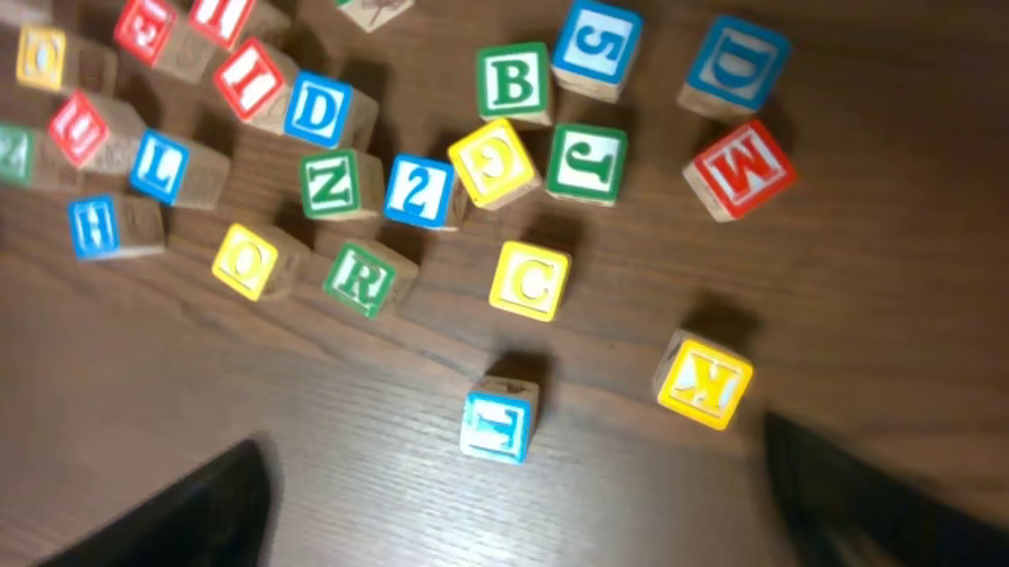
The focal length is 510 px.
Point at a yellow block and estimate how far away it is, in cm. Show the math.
Pixel: (530, 276)
Edges: (521, 313), (538, 248)
Span in the image = sqrt((538 - 521)^2 + (313 - 248)^2) = 67 px
True span: about 3.0 cm
Distance from the camera = focal length * true span / span in the image = 510 * 3.0 / 67 = 22.8 cm
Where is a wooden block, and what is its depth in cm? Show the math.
Pixel: (502, 399)
Edges: (492, 458), (506, 378)
Span in the image = sqrt((506 - 492)^2 + (458 - 378)^2) = 81 px
True span: about 3.8 cm
Distance from the camera = focal length * true span / span in the image = 510 * 3.8 / 81 = 23.9 cm
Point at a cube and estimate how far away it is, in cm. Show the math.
Pixel: (702, 375)
Edges: (683, 415), (718, 345)
Span in the image = sqrt((718 - 683)^2 + (415 - 345)^2) = 78 px
True span: about 3.3 cm
Distance from the camera = focal length * true span / span in the image = 510 * 3.3 / 78 = 21.6 cm
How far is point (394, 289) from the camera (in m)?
0.247
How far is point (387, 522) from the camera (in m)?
0.280
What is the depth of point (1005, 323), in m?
0.215
